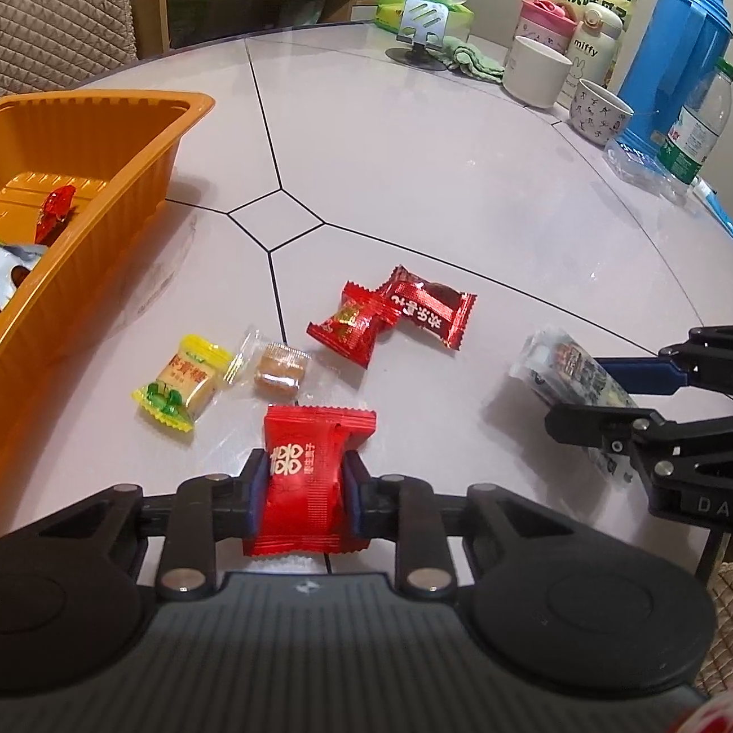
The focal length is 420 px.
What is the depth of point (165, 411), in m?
0.176
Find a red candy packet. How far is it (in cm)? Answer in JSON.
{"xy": [437, 309], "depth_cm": 21.2}
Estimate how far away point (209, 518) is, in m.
0.082
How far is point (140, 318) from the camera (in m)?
0.212
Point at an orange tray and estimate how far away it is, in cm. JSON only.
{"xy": [109, 144], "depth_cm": 24.5}
